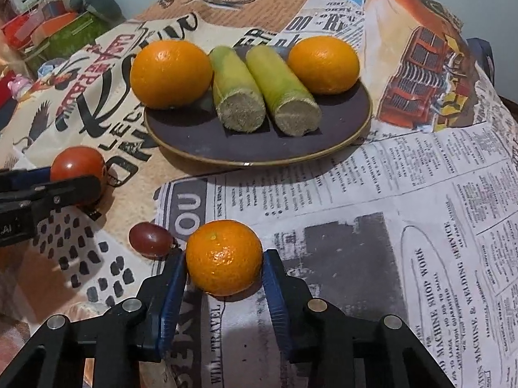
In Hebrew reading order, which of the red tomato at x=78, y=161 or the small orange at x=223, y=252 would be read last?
the red tomato

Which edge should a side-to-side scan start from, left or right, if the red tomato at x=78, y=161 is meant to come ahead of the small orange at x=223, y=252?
left

